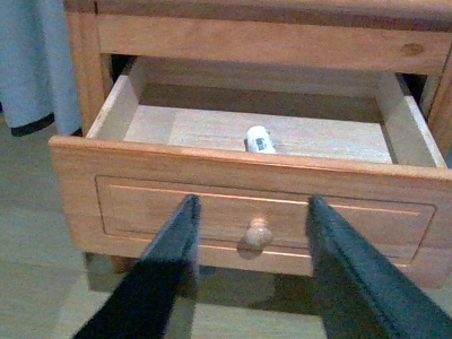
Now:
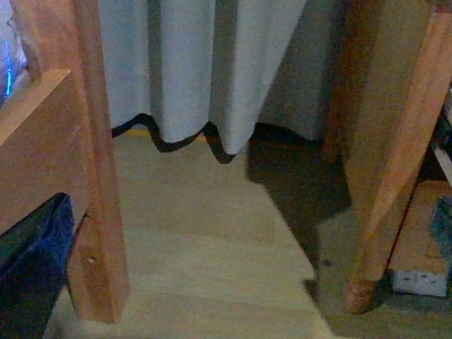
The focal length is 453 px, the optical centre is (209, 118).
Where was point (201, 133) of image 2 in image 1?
hidden
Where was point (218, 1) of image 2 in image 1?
hidden
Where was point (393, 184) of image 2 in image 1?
hidden
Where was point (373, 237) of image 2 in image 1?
hidden
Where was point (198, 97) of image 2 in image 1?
hidden
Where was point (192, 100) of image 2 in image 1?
hidden
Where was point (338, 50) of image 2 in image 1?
hidden
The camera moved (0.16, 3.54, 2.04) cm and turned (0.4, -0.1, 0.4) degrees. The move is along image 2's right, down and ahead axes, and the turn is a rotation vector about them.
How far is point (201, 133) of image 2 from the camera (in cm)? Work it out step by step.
Match in image 1: hidden, so can't triangulate
Depth ≈ 103.4 cm
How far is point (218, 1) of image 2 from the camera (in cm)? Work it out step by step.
Match in image 1: hidden, so can't triangulate
Depth ≈ 80.0 cm
